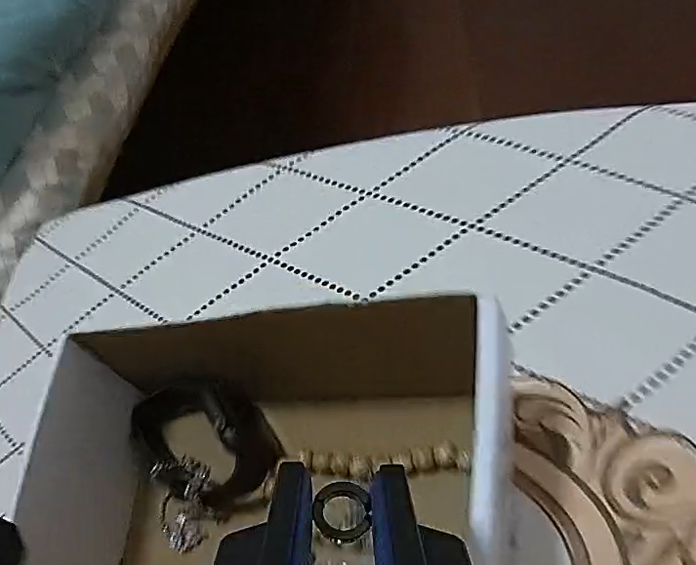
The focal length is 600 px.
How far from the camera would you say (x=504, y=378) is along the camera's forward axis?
0.174m

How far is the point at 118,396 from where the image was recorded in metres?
0.262

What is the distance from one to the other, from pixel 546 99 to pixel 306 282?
803mm

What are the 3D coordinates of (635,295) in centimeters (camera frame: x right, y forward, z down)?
(12.2, 23.6, 0.4)

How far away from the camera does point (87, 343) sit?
0.243 metres

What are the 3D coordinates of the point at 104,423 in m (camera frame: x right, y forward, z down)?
(-0.109, 0.250, 0.062)

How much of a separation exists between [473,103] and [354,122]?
217 millimetres

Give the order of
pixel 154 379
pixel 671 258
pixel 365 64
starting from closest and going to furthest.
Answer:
pixel 671 258
pixel 154 379
pixel 365 64

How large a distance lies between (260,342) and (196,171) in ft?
3.276

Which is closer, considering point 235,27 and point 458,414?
point 458,414

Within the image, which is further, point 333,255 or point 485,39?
point 485,39

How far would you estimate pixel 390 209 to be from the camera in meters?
0.309

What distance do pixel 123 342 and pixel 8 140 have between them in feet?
1.149

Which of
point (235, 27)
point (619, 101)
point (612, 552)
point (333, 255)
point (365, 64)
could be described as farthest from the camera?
point (235, 27)

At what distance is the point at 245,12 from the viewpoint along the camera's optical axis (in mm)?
1497

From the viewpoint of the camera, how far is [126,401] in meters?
0.265

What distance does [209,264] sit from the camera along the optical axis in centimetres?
33.3

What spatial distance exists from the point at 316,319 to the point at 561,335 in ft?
0.346

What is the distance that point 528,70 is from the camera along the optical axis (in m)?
1.004

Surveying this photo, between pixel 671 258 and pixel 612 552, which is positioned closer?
pixel 612 552

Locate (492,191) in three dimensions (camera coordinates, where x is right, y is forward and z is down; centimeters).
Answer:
(7.2, 29.3, -4.6)

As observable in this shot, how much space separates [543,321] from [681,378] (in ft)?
0.210

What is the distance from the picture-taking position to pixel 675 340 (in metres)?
0.219
